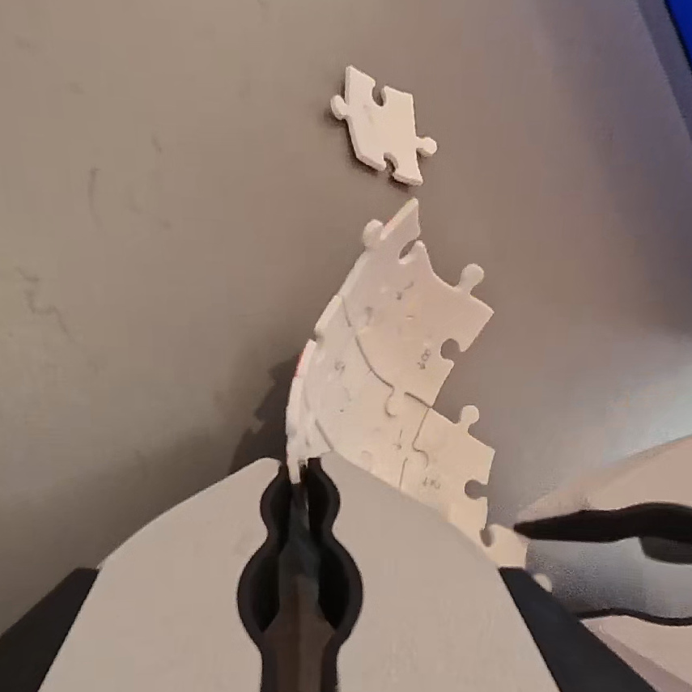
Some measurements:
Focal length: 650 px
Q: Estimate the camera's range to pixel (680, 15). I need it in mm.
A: 373 millimeters
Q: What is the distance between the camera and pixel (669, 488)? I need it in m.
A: 0.154 meters
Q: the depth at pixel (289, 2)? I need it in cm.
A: 21.8 centimeters
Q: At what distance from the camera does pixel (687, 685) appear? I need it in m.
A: 0.124 meters
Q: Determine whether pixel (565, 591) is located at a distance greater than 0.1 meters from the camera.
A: yes
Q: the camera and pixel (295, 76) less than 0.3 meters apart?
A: yes
